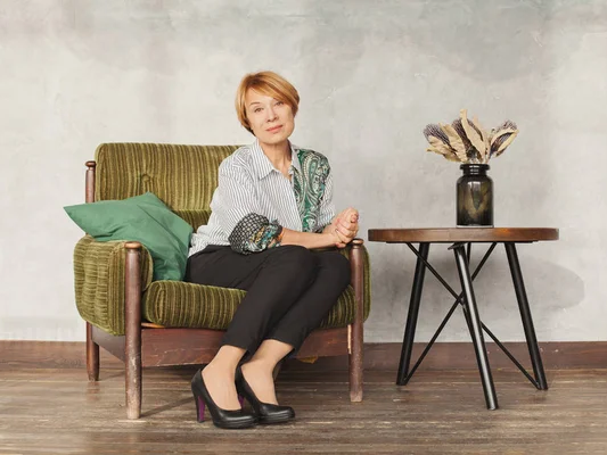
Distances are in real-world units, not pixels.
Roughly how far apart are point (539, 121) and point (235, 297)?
1719mm

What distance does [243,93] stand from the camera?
8.74ft

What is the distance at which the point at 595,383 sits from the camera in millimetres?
3003

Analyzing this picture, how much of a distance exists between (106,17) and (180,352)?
1.74 meters

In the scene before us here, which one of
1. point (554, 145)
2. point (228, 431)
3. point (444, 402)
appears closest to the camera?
point (228, 431)

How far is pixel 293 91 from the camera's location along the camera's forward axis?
2.66 meters

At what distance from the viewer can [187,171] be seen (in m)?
3.05

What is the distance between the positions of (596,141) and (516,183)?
0.38 meters

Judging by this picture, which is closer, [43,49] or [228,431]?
[228,431]

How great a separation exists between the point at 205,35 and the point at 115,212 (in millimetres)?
1133

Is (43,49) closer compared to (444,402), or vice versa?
(444,402)

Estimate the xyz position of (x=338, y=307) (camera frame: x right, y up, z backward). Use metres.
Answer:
(0.11, -0.25, -2.54)

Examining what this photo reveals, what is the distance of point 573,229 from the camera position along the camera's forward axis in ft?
11.3

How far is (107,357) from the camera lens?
344cm

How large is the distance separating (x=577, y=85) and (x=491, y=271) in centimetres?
87

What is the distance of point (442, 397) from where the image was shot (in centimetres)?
270

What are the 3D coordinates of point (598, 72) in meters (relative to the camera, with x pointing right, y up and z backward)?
(1.25, 0.66, -3.42)

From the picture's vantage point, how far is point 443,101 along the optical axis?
11.3 ft

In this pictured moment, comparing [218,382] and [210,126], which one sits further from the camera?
[210,126]

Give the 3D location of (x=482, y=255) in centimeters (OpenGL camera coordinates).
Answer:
(76, -12, -345)

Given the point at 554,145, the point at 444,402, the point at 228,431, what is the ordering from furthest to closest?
the point at 554,145
the point at 444,402
the point at 228,431

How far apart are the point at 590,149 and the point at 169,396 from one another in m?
2.03

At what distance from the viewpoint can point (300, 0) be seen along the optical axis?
3.45 meters
